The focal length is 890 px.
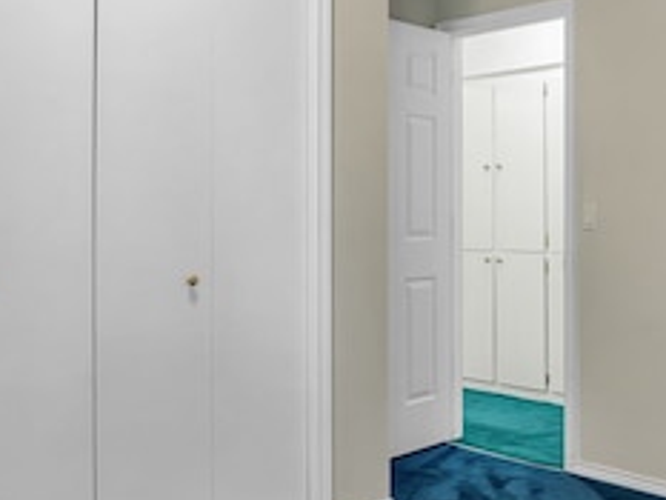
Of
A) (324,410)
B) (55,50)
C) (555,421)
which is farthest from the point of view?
(555,421)

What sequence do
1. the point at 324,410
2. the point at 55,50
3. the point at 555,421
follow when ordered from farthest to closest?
the point at 555,421 → the point at 324,410 → the point at 55,50

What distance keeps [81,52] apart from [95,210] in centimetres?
48

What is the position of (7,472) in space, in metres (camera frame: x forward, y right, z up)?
(2.82, -0.89, -0.62)

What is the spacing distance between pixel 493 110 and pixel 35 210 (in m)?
3.26

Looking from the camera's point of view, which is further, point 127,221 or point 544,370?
point 544,370

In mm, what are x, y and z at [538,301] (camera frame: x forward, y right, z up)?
(5320, 1263, -317)

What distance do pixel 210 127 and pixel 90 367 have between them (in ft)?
2.78

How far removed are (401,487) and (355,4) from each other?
201 centimetres

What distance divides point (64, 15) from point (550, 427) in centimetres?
318

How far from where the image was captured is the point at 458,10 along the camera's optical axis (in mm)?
4432

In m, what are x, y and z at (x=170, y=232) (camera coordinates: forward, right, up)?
(3.06, -0.50, 0.06)

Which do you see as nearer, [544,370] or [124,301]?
[124,301]

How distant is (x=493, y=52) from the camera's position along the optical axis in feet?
17.6

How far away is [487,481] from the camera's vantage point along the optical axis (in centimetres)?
387

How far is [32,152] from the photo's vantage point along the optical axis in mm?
2811

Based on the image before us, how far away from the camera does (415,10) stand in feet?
14.9

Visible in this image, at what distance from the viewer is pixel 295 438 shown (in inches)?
132

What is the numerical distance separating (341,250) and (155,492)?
1010 millimetres

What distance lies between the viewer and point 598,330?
382cm

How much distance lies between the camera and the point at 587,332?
152 inches

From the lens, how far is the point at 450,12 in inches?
177

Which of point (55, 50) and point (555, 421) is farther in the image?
point (555, 421)
